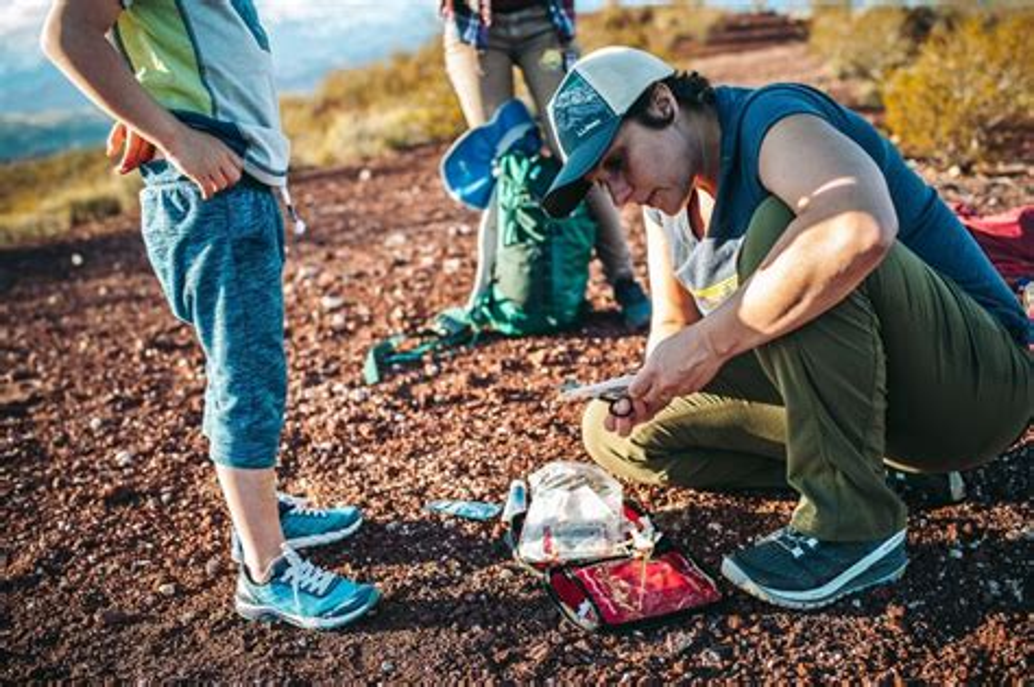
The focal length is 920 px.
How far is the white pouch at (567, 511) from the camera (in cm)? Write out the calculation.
Endpoints: (522, 527), (631, 527)
Actual size: about 29.3 cm
Apparent size = 631 - 522 = 109 px
Distance from the camera = focal length * actual size / apparent size = 920 * 29.3 / 109 = 247.3 cm
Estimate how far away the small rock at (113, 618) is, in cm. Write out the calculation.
Endpoints: (95, 618), (131, 614)
Actual size: about 9.5 cm
Apparent size = sqrt((131 - 95)^2 + (618 - 614)^2) = 36 px
Distance from the camera = focal length * actual size / apparent size = 920 * 9.5 / 36 = 242.8 cm
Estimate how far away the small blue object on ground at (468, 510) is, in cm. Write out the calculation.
Endpoints: (425, 505), (500, 514)
Actual size: about 22.2 cm
Apparent size = sqrt((500 - 425)^2 + (514 - 505)^2) = 76 px
Distance from the camera = focal length * actual size / apparent size = 920 * 22.2 / 76 = 268.7 cm
